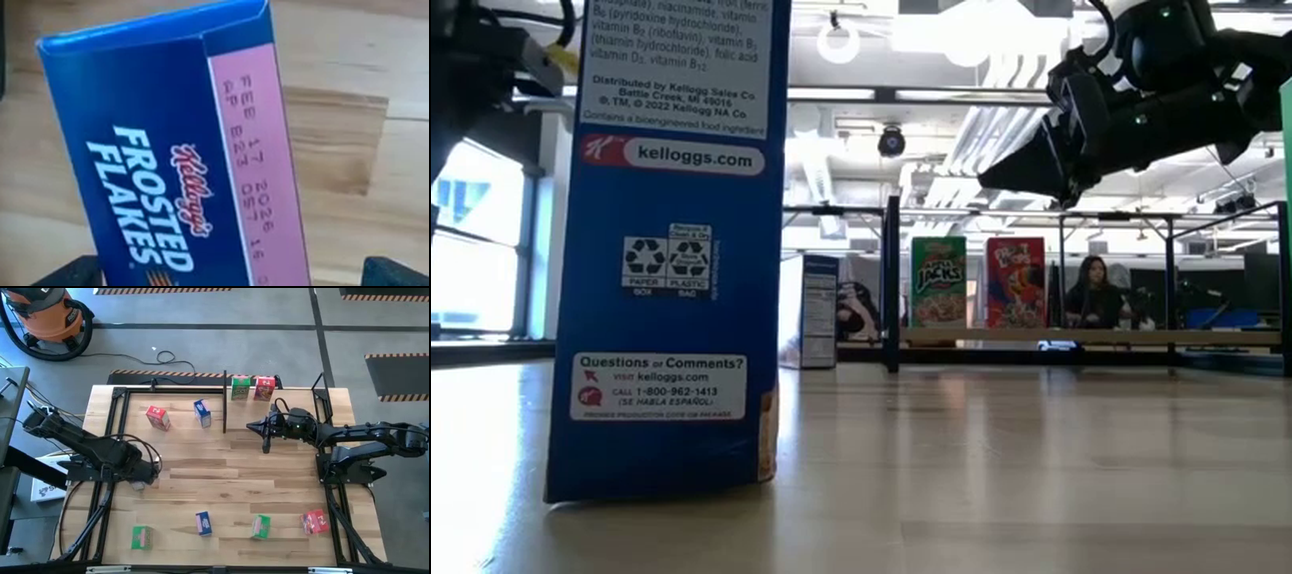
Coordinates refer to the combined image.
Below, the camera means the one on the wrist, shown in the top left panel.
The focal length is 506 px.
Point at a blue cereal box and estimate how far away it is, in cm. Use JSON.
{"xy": [178, 174], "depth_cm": 9.1}
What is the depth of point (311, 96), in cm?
20.7
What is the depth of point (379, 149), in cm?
21.2
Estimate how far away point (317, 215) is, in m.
0.224
